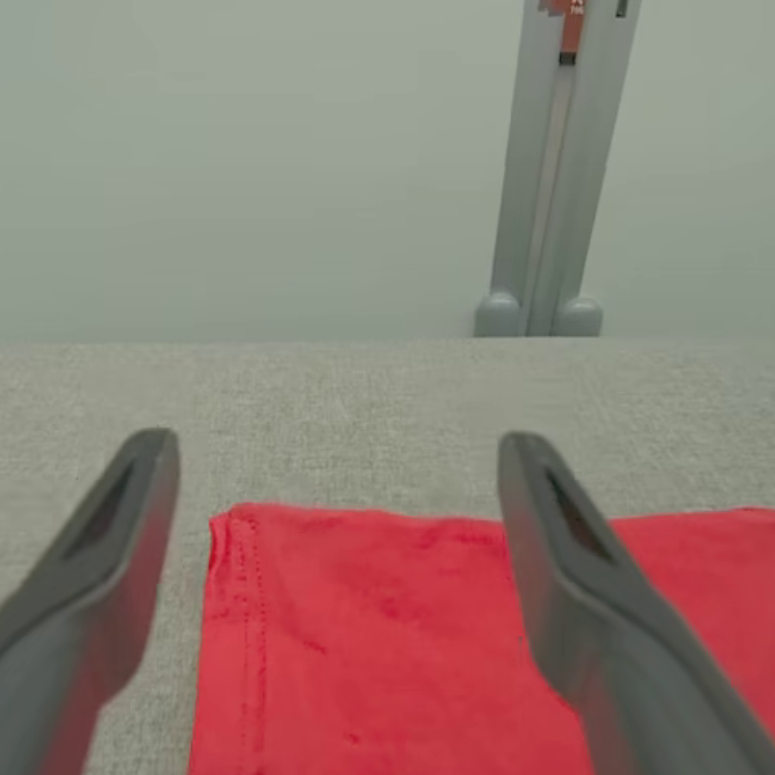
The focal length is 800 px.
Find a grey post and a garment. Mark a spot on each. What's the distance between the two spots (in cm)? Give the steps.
Grey post: at (566, 97), depth ≈ 60.7 cm
Garment: at (380, 736), depth ≈ 20.5 cm
Gap across the image ≈ 36.8 cm
Depth gap = 60.7 − 20.5 = 40.2 cm
Straight-line distance = √(gap across the image² + depth gap²) = √(36.8² + 40.2²) = 54.5 cm
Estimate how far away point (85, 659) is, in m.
0.074
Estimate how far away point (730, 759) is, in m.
0.063
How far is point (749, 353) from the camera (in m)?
0.379
